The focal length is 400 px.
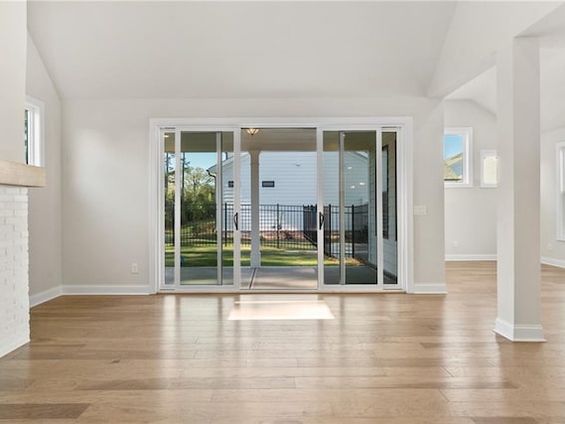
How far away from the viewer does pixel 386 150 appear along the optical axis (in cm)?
560

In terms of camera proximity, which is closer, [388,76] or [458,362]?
[458,362]

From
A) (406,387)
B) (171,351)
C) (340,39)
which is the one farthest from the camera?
(340,39)

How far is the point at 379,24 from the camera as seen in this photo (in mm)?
4683

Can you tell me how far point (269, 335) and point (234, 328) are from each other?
395mm

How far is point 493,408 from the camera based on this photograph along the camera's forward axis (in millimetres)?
2261

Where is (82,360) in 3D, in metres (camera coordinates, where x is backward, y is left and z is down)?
(-2.93, 1.48, 1.11)

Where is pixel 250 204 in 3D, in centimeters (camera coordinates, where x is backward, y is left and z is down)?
(-860, 69, -17)

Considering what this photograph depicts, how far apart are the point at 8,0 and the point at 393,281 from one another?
5218 millimetres

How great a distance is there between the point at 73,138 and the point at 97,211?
103cm

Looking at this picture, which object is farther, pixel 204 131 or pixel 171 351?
pixel 204 131

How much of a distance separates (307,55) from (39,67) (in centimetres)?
333

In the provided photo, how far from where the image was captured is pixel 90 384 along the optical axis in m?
2.53

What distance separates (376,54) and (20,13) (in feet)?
12.4

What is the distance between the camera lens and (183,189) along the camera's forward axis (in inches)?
218

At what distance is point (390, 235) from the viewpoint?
560cm

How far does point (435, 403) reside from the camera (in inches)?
90.9

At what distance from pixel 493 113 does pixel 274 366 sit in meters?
8.38

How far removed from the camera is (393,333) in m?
3.65

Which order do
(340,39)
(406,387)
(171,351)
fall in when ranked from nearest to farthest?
1. (406,387)
2. (171,351)
3. (340,39)

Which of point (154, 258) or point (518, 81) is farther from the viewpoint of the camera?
point (154, 258)

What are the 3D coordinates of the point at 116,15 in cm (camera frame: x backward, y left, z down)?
(-453, 190, -225)

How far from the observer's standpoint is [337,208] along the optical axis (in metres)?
5.62
